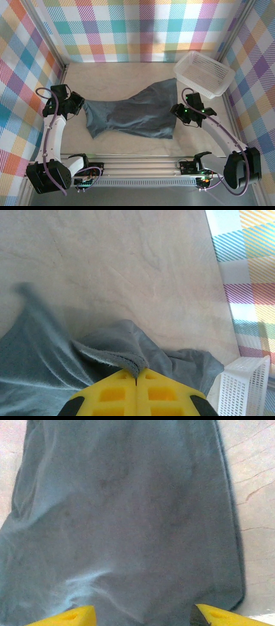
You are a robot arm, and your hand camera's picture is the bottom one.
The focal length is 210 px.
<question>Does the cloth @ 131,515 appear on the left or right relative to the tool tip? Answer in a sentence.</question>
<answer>With respect to the fingers, the cloth @ 131,515 is located on the left.</answer>
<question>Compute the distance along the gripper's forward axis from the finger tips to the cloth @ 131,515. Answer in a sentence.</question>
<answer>The forward offset of the cloth @ 131,515 from the gripper's fingertips along the gripper's pointing direction is 13.7 centimeters.</answer>
